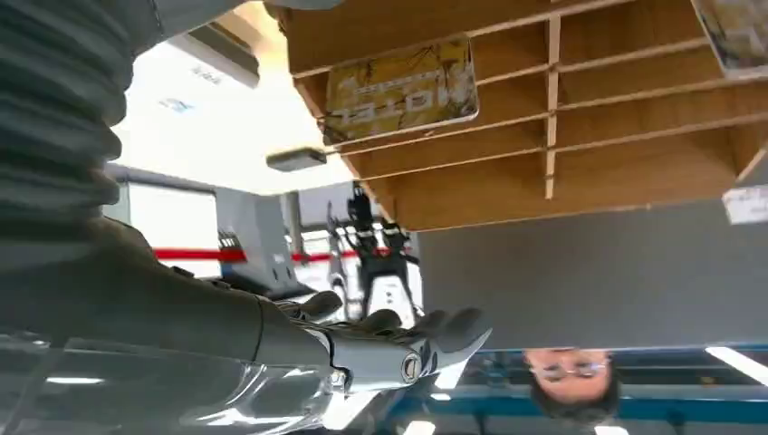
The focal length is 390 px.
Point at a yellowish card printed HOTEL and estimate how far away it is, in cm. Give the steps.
Position in the image: (401, 88)
Edges: (326, 105), (473, 75)
Span in pixels = √((473 − 326)² + (105 − 75)²) = 150 px
Real span ≈ 5.3 cm
Depth = focal length × real span ÷ span in pixels = 390 × 5.3 ÷ 150 = 13.8 cm
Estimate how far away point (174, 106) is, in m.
0.287
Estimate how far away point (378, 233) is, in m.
2.450
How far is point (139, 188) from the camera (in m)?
3.253
